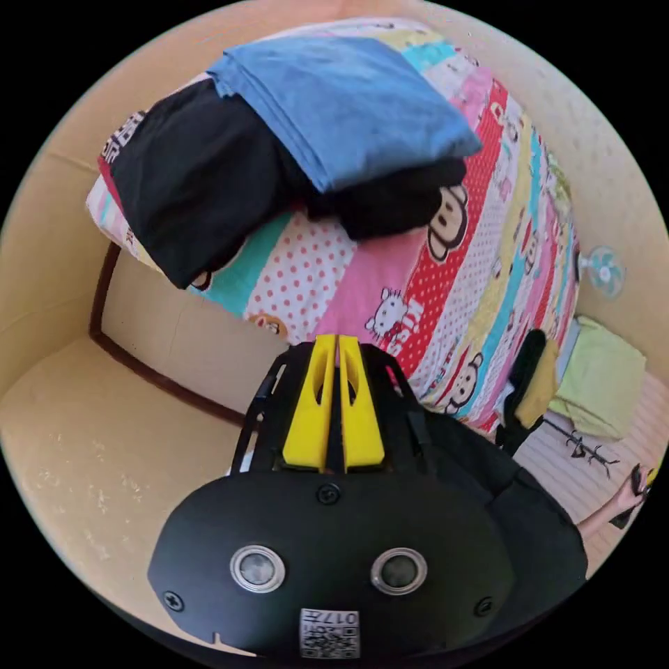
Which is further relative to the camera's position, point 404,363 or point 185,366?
point 185,366

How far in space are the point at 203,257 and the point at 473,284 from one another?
1.891 ft

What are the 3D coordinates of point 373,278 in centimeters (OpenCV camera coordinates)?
(6.7, -11.4, 34.2)

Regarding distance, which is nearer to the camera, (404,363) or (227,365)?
(404,363)

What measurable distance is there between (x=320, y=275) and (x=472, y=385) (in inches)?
23.21

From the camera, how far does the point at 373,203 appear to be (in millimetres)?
230

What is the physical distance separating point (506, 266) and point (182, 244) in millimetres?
790

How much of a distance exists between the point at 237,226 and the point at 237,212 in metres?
0.017

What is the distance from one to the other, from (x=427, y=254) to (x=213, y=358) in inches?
42.18

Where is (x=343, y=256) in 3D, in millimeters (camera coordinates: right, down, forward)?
(11, -143, 315)

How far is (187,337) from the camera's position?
872 mm

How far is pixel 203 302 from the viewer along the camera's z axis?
2.792 feet

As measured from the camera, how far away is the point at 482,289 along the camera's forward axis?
0.447 m

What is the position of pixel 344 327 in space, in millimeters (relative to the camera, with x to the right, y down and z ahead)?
(14, -24, 355)

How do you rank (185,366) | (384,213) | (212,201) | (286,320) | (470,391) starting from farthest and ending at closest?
(185,366), (470,391), (286,320), (384,213), (212,201)

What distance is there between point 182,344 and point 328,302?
989mm

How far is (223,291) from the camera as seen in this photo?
0.948 ft

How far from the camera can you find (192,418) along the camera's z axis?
0.833m

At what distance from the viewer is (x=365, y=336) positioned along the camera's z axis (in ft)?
1.214

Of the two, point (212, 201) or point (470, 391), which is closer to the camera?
point (212, 201)

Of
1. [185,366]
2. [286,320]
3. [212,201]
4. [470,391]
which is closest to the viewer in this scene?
[212,201]

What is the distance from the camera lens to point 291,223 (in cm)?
27.3

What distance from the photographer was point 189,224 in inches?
6.92
